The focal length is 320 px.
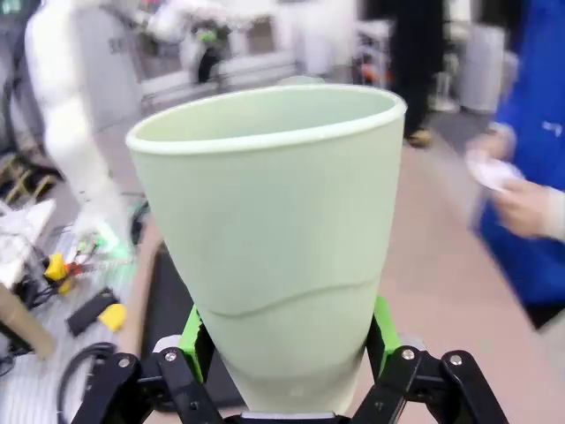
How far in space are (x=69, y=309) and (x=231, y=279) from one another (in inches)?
32.15

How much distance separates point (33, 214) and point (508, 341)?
1.349 meters

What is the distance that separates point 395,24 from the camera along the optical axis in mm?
1718

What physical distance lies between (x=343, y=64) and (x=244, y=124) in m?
4.304

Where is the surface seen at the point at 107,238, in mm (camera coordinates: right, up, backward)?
(-469, -42, -755)

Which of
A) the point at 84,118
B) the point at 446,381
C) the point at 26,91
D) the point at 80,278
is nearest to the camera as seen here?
the point at 446,381

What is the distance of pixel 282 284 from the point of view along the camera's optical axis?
0.078 meters

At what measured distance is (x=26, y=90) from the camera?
10.529 ft

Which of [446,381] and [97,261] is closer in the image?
[446,381]

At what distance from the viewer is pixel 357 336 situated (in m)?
0.106

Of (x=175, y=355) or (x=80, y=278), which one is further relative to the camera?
(x=80, y=278)

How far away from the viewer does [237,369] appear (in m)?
0.112

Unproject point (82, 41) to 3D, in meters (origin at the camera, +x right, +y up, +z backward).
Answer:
(-2.463, 2.196, -2.886)

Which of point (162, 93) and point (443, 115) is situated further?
point (162, 93)

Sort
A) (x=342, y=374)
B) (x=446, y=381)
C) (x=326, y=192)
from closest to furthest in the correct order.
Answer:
(x=326, y=192)
(x=446, y=381)
(x=342, y=374)

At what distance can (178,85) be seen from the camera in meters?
3.629

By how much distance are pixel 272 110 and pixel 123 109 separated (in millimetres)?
4315

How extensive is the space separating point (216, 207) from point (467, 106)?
3.261 metres

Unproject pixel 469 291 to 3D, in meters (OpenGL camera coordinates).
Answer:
(0.265, -0.098, -0.403)

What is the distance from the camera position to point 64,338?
599 mm

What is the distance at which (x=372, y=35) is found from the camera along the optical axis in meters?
2.564

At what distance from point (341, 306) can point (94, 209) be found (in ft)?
2.632

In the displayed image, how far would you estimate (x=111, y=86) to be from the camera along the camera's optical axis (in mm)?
3376
